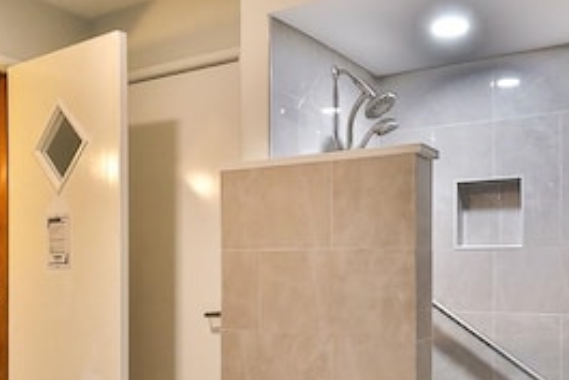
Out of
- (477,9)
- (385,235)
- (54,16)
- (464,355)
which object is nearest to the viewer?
(385,235)

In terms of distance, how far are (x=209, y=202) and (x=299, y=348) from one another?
3.31 ft

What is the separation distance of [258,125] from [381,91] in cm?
103

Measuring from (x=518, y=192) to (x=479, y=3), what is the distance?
0.94 metres

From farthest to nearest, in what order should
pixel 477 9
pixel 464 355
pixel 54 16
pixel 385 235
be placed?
pixel 54 16 → pixel 464 355 → pixel 477 9 → pixel 385 235

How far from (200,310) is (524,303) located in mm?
1519

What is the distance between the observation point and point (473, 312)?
107 inches

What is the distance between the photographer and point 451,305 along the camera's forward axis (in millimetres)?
2783

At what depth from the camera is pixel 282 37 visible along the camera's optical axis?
95.9 inches

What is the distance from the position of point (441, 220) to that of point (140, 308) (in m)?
1.57

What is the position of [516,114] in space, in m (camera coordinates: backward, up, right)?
(-2.70, 0.34, 1.10)

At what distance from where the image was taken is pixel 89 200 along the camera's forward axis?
8.05 ft

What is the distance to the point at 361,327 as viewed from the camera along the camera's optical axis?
1.82 m

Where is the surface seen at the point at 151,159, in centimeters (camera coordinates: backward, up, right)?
(-297, 13, -64)

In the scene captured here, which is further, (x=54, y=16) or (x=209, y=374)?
(x=54, y=16)

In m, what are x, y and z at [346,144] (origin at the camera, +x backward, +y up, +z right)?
(-2.66, 0.19, 0.29)

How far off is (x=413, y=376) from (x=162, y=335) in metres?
1.49

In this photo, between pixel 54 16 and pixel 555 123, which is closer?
pixel 555 123

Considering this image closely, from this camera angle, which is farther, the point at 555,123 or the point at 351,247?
the point at 555,123

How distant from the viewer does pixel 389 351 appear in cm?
176

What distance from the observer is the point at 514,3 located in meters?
2.22

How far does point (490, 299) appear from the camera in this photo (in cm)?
268

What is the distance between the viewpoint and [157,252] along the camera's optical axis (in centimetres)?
289
